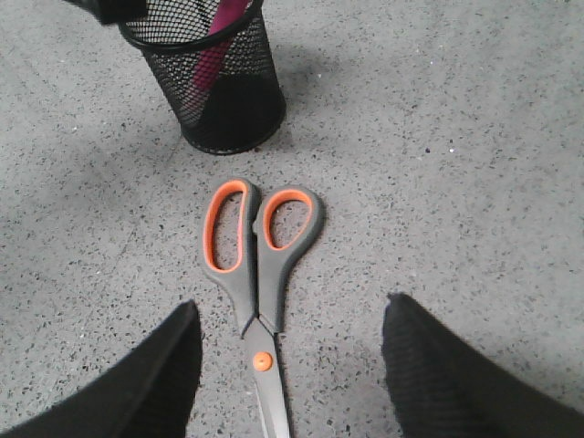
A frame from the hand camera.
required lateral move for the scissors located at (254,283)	left
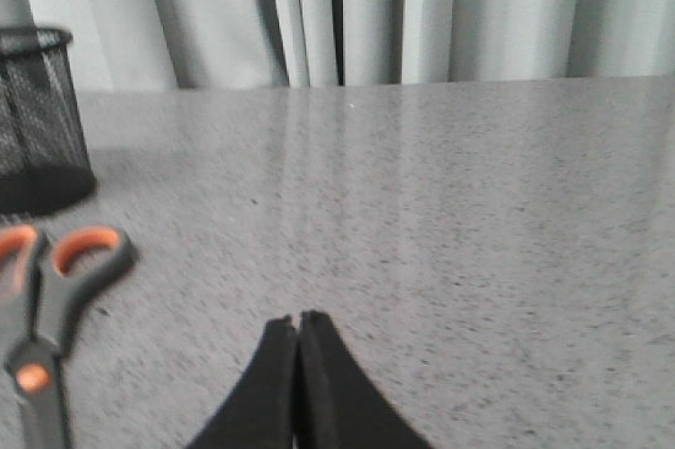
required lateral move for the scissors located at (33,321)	left
